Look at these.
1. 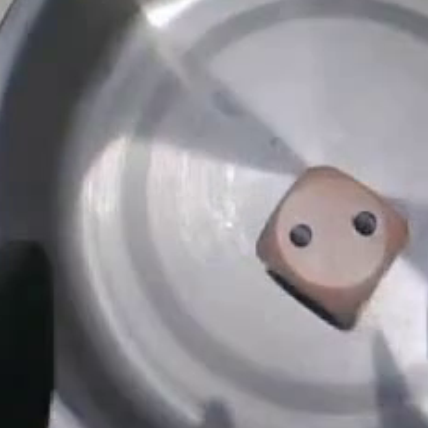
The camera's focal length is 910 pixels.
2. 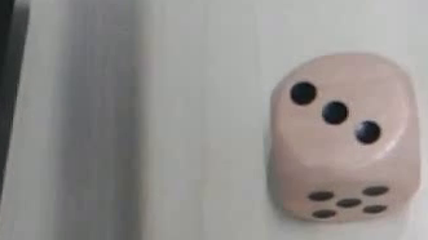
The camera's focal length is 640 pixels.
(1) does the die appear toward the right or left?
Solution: Right
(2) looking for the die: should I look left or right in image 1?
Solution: Right
